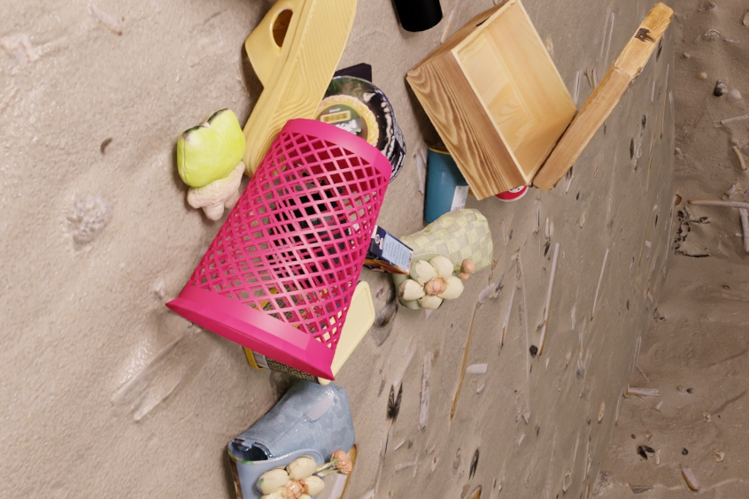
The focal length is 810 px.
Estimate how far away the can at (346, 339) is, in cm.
97.6
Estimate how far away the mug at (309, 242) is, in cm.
96.5
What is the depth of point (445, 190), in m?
1.269
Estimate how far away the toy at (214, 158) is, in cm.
83.9
